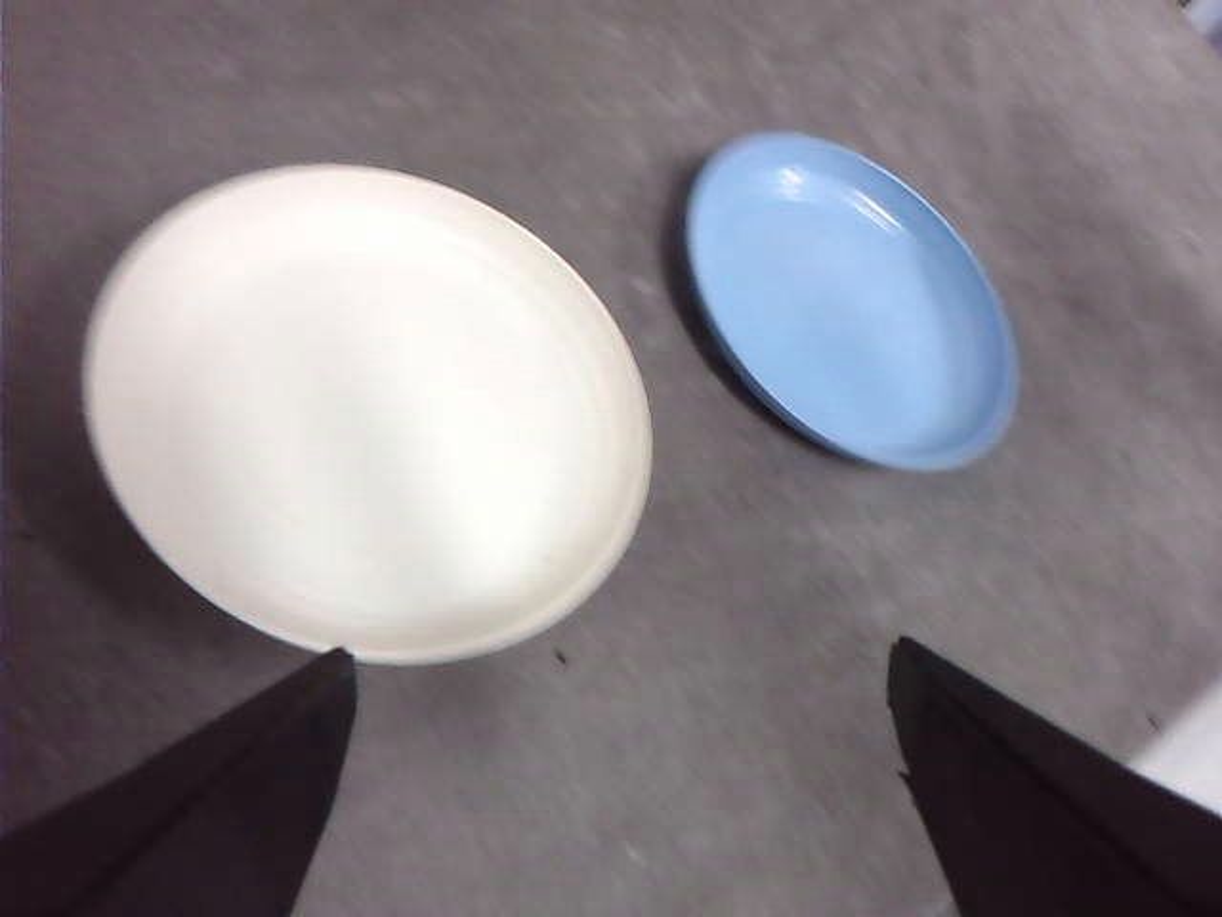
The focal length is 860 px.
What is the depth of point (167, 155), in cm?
35.7
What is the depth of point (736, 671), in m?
0.365
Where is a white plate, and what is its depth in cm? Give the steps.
Pixel: (367, 409)
Opposite edges: (89, 343), (646, 483)
Size in pixels = sqrt((646 - 89)**2 + (483 - 343)**2) = 574 px
True size ~ 20.4 cm
Distance from the camera = focal length * true size / size in pixels = 860 * 20.4 / 574 = 30.6 cm
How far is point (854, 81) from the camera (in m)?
0.584
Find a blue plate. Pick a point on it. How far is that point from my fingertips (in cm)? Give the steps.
Where the fingertips would meet: pixel (632, 668), depth ~ 12.3 cm
Blue plate: pixel (854, 310), depth ~ 48.4 cm
Ahead = object depth - fingertip depth = 48.4 - 12.3 = 36.1 cm
Right of the fingertips ~ 12.7 cm
Down from the fingertips ~ -11.3 cm
Distance = sqrt(ahead**2 + right**2 + down**2) = sqrt(36.1**2 + 12.7**2 + (-11.3)**2) = 39.9 cm
